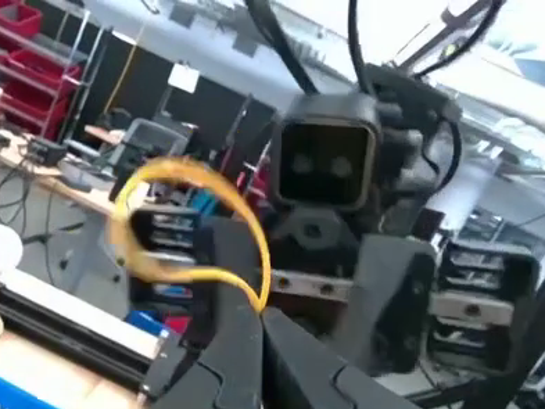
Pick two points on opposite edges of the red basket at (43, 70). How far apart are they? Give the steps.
Physical size ≈ 61.8 cm
Edge pixels: (10, 63), (73, 83)
Size in pixels = sqrt((73 - 10)^2 + (83 - 63)^2) = 66 px
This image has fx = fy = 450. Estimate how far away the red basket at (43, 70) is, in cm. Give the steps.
Depth = focal length * physical size / size in pixels = 450 * 61.8 / 66 = 421.4 cm
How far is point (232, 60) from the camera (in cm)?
455.9
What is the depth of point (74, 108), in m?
4.566
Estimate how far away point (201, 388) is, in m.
0.066
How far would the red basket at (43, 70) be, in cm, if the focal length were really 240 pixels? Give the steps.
Depth = focal length * physical size / size in pixels = 240 * 61.8 / 66 = 224.7 cm
